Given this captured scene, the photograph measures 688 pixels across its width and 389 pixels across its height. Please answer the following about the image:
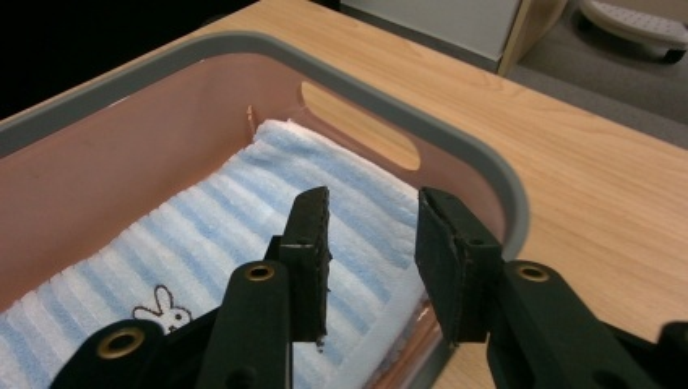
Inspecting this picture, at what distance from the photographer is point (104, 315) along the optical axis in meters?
0.16

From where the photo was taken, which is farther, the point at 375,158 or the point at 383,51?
the point at 383,51

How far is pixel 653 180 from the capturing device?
23.9cm

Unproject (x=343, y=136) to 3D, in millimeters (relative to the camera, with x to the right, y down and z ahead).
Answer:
(0, -32, 196)

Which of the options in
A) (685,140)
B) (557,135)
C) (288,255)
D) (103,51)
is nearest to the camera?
(288,255)

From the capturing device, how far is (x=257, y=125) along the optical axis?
235mm

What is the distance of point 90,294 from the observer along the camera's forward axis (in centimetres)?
16.8

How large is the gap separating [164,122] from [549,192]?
246 mm

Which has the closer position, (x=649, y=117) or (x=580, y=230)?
(x=580, y=230)

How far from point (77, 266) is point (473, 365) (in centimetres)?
20.4

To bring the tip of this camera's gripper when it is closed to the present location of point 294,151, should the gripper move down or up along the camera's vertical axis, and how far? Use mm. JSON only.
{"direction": "up", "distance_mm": 31}

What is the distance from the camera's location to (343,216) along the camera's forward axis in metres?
0.18

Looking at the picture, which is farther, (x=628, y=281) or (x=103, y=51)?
(x=103, y=51)

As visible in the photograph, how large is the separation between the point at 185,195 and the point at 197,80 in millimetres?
67

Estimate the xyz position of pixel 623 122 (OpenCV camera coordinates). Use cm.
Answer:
(89.6, -22.9, 111.7)

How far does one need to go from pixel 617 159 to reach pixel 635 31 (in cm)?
146.9

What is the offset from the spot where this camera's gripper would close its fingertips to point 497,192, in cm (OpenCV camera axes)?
(4.9, -0.7, 1.9)

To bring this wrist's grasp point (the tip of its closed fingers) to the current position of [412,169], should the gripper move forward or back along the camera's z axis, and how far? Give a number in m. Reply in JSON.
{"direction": "forward", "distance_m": 0.058}

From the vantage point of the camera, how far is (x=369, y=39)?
0.36 meters

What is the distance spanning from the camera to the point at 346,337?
15.6 centimetres

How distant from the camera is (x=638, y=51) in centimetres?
135.3

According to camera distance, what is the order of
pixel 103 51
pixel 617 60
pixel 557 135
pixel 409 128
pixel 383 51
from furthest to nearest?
1. pixel 617 60
2. pixel 103 51
3. pixel 383 51
4. pixel 557 135
5. pixel 409 128

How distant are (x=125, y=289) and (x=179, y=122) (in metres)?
0.10

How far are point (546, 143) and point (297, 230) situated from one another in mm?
248

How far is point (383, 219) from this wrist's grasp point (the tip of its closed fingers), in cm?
6.0

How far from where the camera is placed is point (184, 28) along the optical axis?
1.34 m

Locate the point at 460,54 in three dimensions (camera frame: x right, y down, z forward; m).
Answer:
(0.436, -0.524, 1.314)
